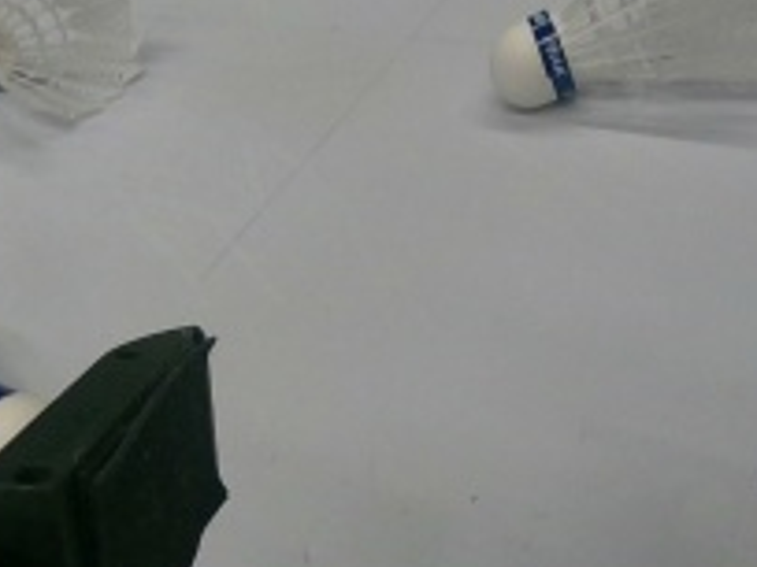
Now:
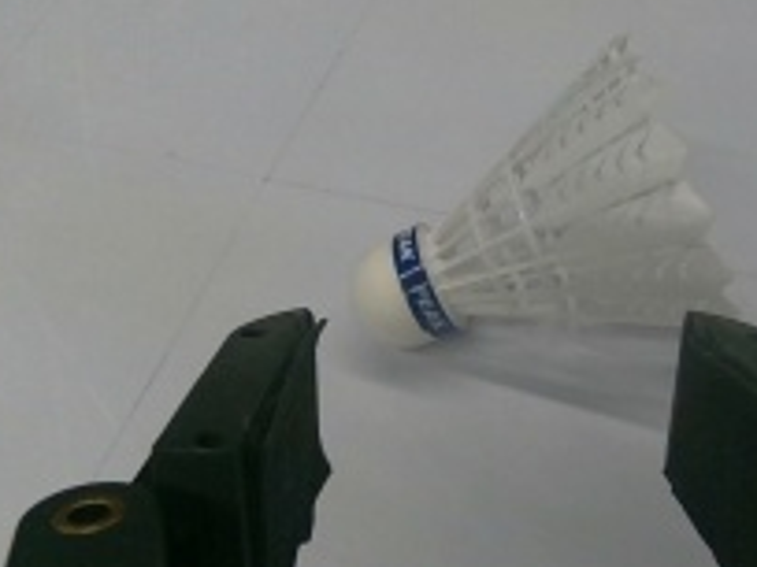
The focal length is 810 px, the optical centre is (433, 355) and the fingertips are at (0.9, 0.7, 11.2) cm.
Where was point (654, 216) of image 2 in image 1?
out of view
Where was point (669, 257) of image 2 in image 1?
[746, 22]
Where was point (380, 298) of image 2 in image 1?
[520, 58]
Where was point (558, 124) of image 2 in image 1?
out of view
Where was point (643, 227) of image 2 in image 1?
out of view
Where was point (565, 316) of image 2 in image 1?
[660, 77]
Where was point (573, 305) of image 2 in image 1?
[669, 65]
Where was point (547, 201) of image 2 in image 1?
out of view
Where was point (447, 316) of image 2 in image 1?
[570, 74]
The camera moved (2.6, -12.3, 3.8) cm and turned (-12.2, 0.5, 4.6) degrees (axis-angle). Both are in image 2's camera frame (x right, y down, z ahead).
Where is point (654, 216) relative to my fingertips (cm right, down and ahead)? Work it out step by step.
Match in image 1: out of view, so can't triangulate
Depth ≈ 14.4 cm
Right of the camera = (x − centre x) × depth ÷ focal length = (654 − 433) × 14.4 ÷ 810 = 3.9 cm
Down from the camera = (y − centre y) × depth ÷ focal length = (216 − 355) × 14.4 ÷ 810 = -2.5 cm
Offset = (right, down, depth) − fingertips = (3.9, -2.5, 14.4) − (0.9, 0.7, 11.2) = (3.0, -3.2, 3.2) cm
Between the fingers? no
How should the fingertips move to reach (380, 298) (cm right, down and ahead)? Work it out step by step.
Match in image 1: (520, 58)
Lens distortion: small
Without the rotation = (520, 58) rotated by (12.2, -0.5, -4.6) degrees = (488, -164)
Shift in y = -164 − 298 = -462 px
Pixels from centre = -164 − 355 = -519 px
Depth = (focal length × move down − pixels from centre × move ahead) ÷ shift = (810 × (-12.3) − (-519) × 3.8) ÷ (-462) = (-9963 − (-1972.2)) ÷ (-462) = -7990.8 ÷ (-462) = 17.3 cm
Right of the camera = (x − centre x) × depth ÷ focal length = (380 − 433) × 17.3 ÷ 810 = -1.1 cm
Down from the camera = (y − centre y) × depth ÷ focal length = (298 − 355) × 17.3 ÷ 810 = -1.2 cm
Offset = (right, down, depth) − fingertips = (-1.1, -1.2, 17.3) − (0.9, 0.7, 11.2) = (-2.0, -1.9, 6.1) cm
Between the fingers? no
